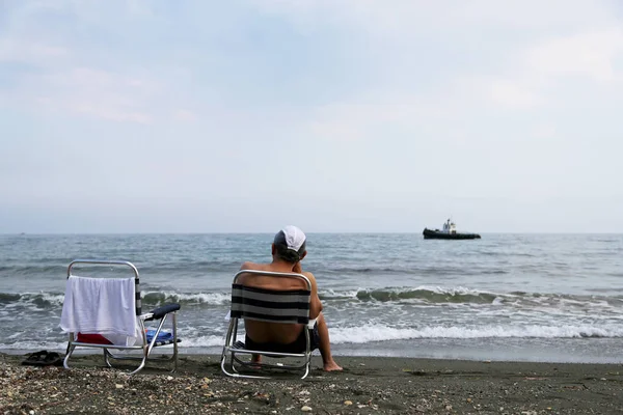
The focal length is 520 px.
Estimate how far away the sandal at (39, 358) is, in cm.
493.0
